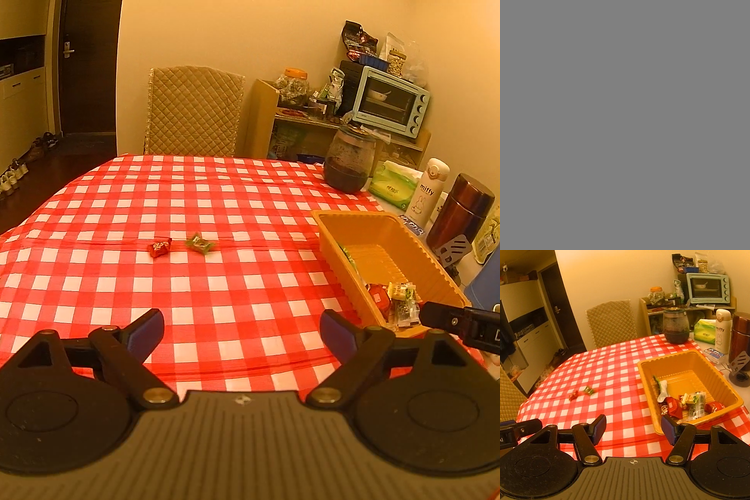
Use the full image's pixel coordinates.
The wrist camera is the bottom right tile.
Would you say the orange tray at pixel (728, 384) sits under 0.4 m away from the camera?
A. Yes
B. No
A.

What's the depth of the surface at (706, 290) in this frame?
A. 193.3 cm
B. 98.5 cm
B.

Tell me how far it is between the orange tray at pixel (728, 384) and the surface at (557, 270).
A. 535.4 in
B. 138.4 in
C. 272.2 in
B.

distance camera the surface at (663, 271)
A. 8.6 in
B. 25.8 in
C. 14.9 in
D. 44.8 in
D.

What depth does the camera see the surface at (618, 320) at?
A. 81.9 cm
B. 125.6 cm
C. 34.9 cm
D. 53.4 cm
B.

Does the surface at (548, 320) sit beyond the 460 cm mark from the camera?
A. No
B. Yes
A.

